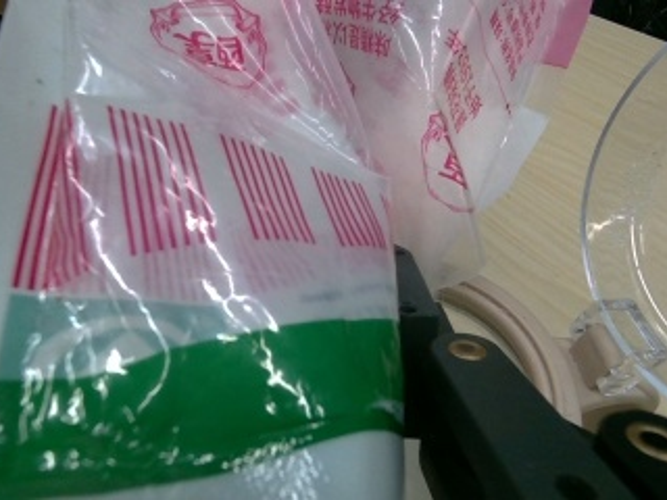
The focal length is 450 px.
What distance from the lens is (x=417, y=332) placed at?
0.081 metres

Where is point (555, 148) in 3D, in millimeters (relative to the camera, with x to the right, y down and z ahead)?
(161, -74, 330)

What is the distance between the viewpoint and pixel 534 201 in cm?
29.4

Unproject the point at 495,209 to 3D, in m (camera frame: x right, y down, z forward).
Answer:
(0.102, -0.026, 0.289)

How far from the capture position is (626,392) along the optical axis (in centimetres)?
10.0

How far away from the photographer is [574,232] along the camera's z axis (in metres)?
0.275

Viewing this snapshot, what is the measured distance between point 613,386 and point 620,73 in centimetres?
40.8

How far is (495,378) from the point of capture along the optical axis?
68 millimetres

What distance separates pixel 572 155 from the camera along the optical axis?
32.6 centimetres

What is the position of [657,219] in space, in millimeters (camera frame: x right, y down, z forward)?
(201, -19, 282)

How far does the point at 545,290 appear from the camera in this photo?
9.67 inches

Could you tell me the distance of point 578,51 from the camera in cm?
43.6

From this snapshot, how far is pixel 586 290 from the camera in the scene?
24.6 cm
